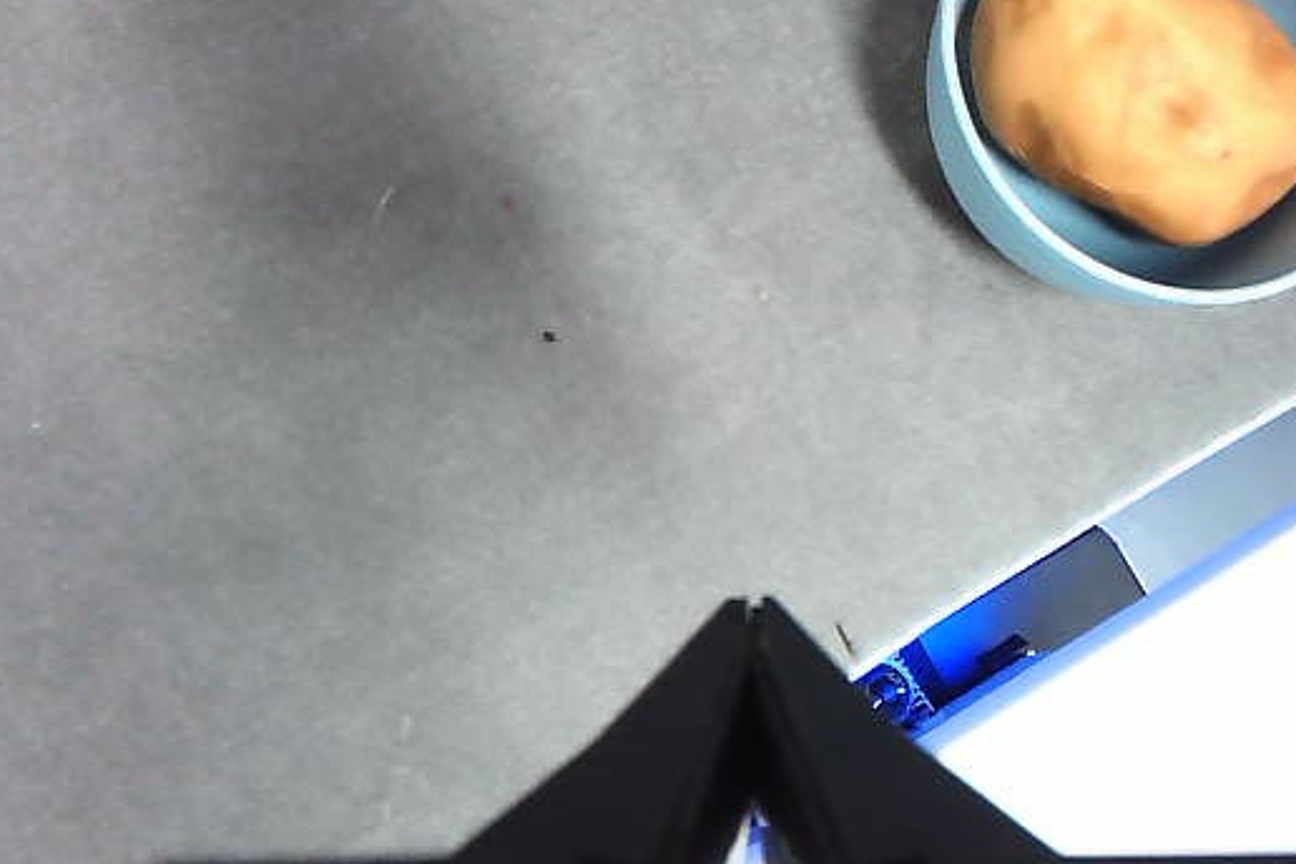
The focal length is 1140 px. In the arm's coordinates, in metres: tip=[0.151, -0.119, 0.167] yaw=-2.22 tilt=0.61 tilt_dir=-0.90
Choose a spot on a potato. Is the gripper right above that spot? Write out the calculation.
Potato: at (1136, 79)
Going straight down, the gripper lands at: (644, 675)
Gap right in the image ~ 0.105 m
Gap up in the image ~ 0.133 m
Image right, in the arm's axes = (cos(yaw), sin(yaw)) = (cos(-2.22), sin(-2.22)) = (-0.605, -0.797)
Image up, in the arm's axes = (-sin(yaw), cos(yaw)) = (0.797, -0.605)
Move = gap right * image right + gap up * image up = 0.105 * (-0.605, -0.797) + 0.133 * (0.797, -0.605) = (0.042, -0.164) m
Goal = tip + move = (0.151, -0.119) + (0.042, -0.164) = (0.193, -0.283) m
Length of the move = sqrt(0.042**2 + (-0.164)**2) = 0.169 m
Lined up (within 0.02 m)? 0.169 >= 0.02, so no
